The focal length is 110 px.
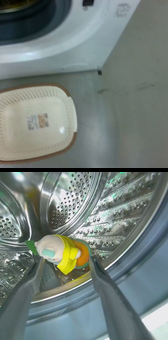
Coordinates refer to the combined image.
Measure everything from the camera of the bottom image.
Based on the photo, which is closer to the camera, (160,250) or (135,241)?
(160,250)

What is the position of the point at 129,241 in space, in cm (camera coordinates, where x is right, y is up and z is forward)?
(7.6, 2.4, 20.4)

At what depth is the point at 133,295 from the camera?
0.171 metres

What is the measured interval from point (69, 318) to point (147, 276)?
5.11 inches

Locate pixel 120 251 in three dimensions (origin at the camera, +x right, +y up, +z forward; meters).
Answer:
(0.063, 0.008, 0.214)

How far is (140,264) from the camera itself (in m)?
0.178

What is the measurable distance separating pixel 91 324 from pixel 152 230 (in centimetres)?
16.1

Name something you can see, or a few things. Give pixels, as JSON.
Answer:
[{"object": "plush laundry", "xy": [60, 252]}]

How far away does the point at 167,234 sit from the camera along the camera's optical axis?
15.6 cm

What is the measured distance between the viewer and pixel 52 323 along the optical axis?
0.552 ft

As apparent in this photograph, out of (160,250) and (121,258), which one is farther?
(121,258)

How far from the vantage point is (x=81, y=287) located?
0.692ft

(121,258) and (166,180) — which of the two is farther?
(121,258)

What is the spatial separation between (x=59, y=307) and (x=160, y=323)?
18.3 cm

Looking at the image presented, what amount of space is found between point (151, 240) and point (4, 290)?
244mm

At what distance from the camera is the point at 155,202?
0.556ft

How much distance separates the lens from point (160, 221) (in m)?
0.165

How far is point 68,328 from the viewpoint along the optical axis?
16.5cm
